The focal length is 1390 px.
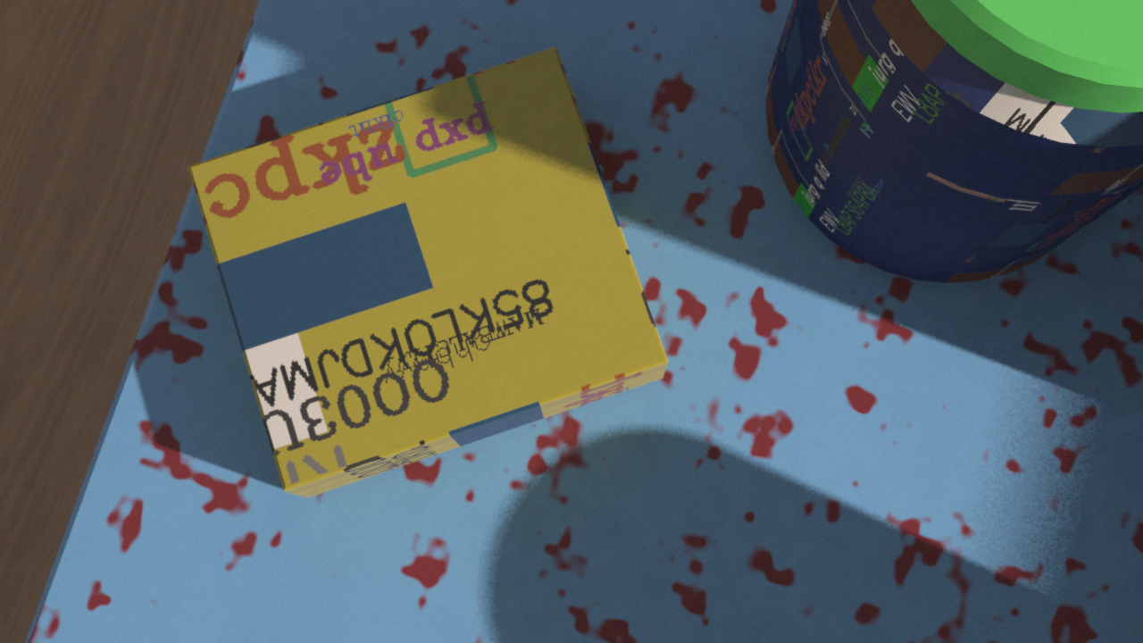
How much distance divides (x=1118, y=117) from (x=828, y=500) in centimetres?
13.1

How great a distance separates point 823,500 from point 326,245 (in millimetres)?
129

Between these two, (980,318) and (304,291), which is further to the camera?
(980,318)

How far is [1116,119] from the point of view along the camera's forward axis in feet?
0.73

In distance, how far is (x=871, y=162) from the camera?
0.28 metres

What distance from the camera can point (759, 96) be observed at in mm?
345

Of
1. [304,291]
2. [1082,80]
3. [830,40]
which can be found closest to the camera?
[1082,80]

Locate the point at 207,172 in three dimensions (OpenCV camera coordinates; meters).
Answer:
(-0.082, -0.034, 0.316)

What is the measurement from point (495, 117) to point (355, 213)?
3.8cm

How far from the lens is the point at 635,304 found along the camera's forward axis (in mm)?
309

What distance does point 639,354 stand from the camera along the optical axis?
0.31m

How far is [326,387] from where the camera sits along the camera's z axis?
306 mm

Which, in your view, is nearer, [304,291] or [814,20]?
[814,20]

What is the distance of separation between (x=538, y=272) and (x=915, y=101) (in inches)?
3.98

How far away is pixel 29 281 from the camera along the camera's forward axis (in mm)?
977

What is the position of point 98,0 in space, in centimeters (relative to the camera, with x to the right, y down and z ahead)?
(-34.4, -23.4, 101.5)

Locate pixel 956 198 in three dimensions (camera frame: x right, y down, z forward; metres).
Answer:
(0.074, -0.023, 0.267)

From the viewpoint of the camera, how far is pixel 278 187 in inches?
12.39

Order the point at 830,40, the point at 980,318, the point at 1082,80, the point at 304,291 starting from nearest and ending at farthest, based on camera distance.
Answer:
the point at 1082,80
the point at 830,40
the point at 304,291
the point at 980,318

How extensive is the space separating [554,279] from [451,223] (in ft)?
0.09

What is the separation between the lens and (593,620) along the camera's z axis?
323 millimetres

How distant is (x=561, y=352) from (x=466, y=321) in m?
0.02
